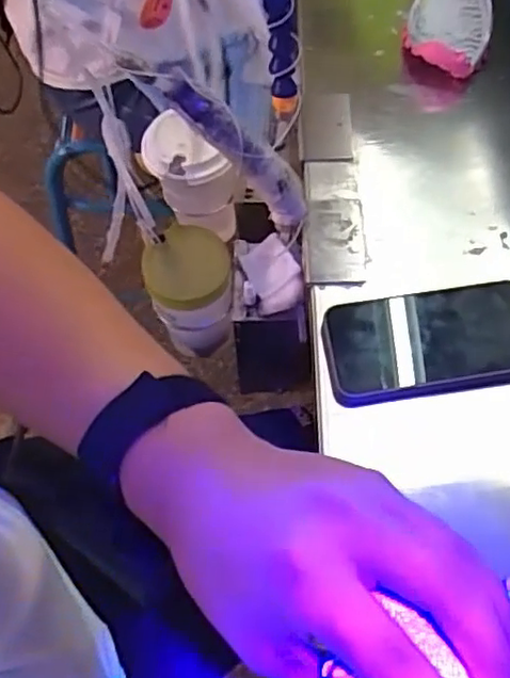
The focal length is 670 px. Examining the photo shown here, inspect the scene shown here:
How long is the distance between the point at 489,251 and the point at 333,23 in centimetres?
38.5

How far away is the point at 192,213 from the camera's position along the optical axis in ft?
2.280

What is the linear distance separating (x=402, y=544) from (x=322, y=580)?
0.097 feet

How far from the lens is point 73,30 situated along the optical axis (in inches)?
30.93

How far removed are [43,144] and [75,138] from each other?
0.329 m

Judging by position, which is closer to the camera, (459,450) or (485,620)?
(485,620)

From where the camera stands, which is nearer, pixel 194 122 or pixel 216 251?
pixel 194 122

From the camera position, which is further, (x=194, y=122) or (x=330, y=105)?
(x=330, y=105)

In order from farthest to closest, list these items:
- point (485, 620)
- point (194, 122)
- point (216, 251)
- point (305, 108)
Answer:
point (305, 108), point (216, 251), point (194, 122), point (485, 620)

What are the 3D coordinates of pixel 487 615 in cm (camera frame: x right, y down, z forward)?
(7.6, 9.1, 21.7)

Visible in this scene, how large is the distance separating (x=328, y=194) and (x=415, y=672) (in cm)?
44.0

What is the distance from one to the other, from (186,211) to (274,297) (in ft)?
0.546

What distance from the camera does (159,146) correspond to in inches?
24.62

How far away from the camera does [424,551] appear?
0.742 feet

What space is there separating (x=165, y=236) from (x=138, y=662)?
1.091 ft

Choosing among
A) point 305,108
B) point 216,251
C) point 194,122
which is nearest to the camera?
point 194,122

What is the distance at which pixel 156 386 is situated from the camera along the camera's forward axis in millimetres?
314

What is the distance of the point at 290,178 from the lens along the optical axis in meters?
0.538

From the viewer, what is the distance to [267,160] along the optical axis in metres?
0.509

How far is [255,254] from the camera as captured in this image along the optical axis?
24.18 inches

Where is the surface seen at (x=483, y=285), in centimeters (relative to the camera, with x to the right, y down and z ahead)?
(18.4, -4.3, 51.7)

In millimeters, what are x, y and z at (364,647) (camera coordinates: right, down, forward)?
(36, 98, 217)

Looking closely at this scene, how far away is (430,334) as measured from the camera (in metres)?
0.504
